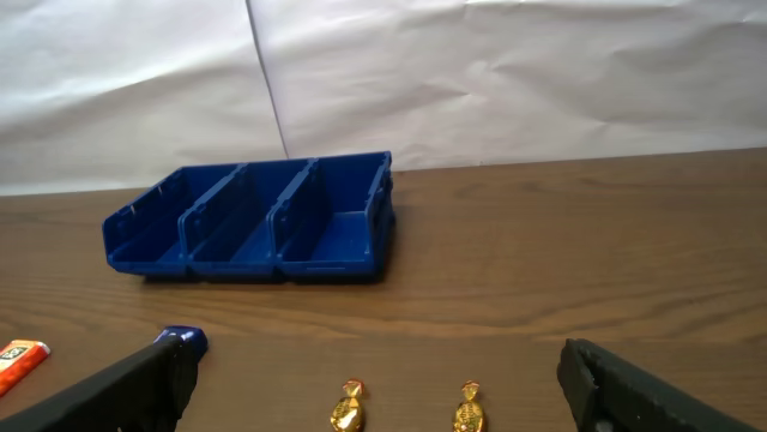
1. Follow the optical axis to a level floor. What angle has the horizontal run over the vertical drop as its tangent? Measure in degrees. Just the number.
60
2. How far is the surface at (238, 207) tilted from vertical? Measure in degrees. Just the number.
5
